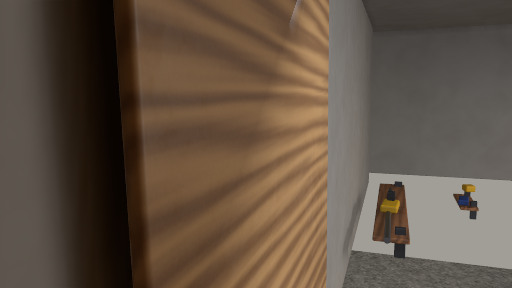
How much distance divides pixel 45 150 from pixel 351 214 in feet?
8.47

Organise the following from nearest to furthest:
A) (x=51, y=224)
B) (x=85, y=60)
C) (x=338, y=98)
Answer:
(x=51, y=224)
(x=85, y=60)
(x=338, y=98)

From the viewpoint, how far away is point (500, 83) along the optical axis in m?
4.37

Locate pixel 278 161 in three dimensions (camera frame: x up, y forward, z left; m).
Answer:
(-0.031, 0.684, -0.040)

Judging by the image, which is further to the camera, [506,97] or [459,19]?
[506,97]

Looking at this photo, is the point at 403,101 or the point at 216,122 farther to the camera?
the point at 403,101

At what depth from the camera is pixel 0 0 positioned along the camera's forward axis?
0.843 ft

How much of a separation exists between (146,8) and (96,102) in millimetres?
95

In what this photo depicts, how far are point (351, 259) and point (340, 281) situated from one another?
10.640 ft

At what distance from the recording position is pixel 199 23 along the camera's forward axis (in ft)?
1.29

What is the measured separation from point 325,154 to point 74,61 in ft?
3.05

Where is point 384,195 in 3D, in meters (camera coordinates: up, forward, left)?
(-0.397, 3.006, -0.991)

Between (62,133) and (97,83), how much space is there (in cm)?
5.8

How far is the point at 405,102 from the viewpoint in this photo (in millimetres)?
4727

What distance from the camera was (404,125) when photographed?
4769 mm

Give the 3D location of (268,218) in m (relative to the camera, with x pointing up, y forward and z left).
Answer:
(-0.122, 0.639, -0.020)

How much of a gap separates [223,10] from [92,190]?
0.24 metres

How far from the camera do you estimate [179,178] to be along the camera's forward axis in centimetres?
36.5

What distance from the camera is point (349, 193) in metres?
2.51

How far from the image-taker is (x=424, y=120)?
468.7 centimetres

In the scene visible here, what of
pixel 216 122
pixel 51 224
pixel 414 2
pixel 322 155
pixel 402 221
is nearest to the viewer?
pixel 51 224

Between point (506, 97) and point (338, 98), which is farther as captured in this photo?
point (506, 97)

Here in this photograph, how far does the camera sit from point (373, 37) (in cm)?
473.8
